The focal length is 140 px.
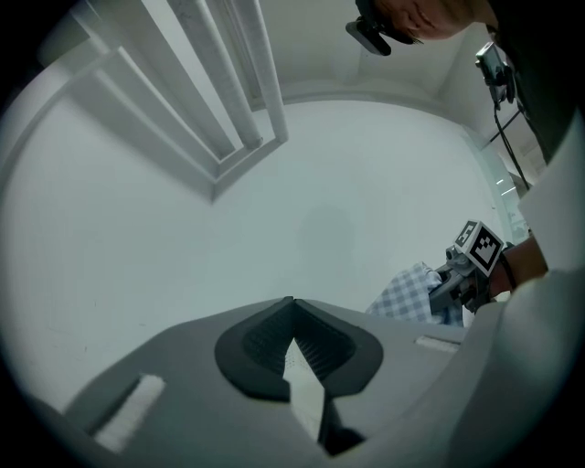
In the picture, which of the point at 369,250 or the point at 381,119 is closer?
the point at 369,250

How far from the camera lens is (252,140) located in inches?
33.52

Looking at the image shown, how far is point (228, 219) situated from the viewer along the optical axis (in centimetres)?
80.1

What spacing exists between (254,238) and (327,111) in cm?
115.9

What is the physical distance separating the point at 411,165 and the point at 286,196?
885 millimetres

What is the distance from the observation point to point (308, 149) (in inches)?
32.95

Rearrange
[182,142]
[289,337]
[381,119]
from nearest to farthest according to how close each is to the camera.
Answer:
[289,337]
[182,142]
[381,119]

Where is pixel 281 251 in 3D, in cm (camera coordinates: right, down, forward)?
(-5.6, 10.2, 70.8)

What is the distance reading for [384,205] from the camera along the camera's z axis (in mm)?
687

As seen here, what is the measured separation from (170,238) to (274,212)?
1.797 feet

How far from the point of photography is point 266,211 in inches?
30.45

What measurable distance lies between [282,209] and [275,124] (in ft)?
1.85

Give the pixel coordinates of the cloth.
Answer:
(411,295)

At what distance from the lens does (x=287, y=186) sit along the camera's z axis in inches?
31.16

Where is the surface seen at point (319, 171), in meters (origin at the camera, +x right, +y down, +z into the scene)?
(0.161, -0.369, 0.786)

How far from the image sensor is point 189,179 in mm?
656

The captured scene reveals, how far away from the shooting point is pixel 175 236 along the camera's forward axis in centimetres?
55.0

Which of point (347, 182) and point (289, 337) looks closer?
point (289, 337)
